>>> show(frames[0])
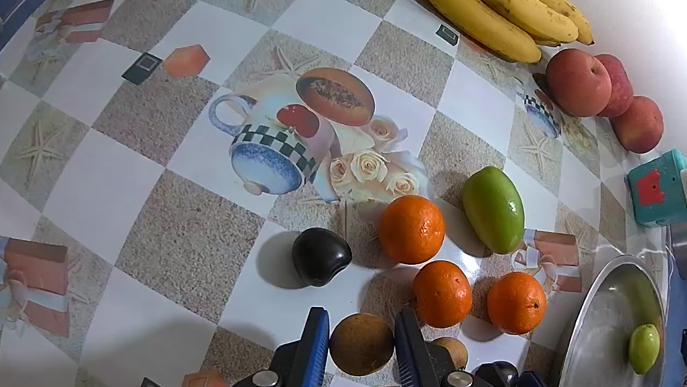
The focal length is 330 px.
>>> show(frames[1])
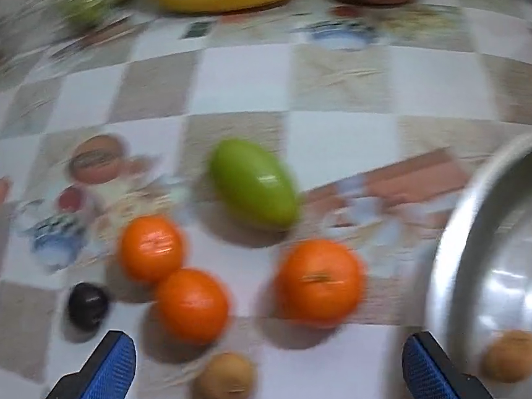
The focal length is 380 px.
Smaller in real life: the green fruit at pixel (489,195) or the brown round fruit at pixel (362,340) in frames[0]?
brown round fruit

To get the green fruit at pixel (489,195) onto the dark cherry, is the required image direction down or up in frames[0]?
down

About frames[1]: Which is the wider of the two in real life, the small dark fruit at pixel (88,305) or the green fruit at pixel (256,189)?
green fruit

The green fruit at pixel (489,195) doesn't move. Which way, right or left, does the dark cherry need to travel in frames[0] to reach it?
right

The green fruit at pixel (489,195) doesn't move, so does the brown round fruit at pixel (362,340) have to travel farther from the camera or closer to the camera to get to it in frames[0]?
farther

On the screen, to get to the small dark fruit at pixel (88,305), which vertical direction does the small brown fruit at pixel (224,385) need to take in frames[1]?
up

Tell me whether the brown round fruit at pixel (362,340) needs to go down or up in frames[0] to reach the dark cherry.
up

